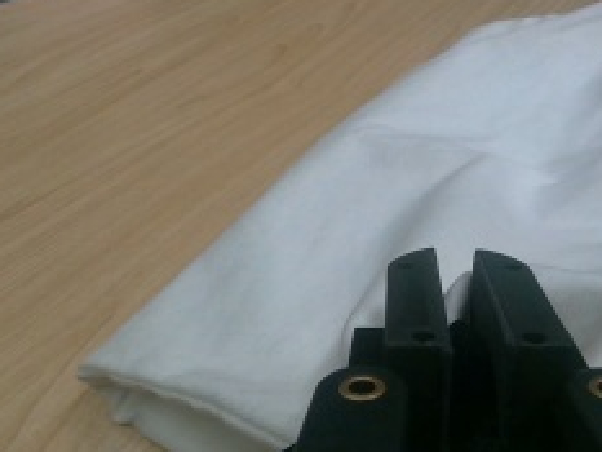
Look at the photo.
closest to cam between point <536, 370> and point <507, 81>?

point <536, 370>

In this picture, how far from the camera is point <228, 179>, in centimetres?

29.2

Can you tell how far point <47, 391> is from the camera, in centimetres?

20.8

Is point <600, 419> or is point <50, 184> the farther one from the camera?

point <50, 184>

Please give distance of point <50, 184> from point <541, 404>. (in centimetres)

28.5

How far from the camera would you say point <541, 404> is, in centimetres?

7.0

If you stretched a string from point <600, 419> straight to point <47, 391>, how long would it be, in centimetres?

19.5

